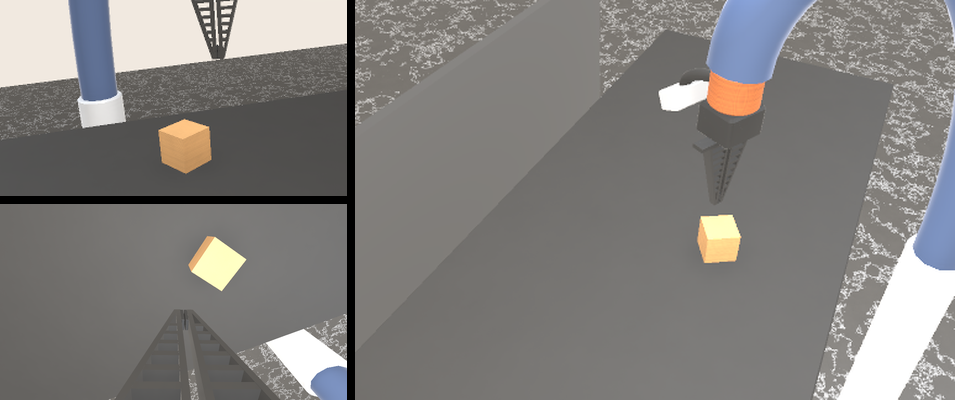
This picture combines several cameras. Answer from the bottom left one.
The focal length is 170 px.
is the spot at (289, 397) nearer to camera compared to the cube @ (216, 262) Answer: No.
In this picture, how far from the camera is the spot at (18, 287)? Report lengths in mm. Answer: Maybe 260mm.
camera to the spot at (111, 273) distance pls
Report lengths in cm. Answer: It's about 25.1cm away.
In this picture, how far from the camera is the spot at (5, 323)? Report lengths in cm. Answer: Roughly 28.5cm.
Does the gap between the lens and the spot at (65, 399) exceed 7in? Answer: Yes.
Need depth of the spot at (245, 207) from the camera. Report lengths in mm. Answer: That's 218mm.
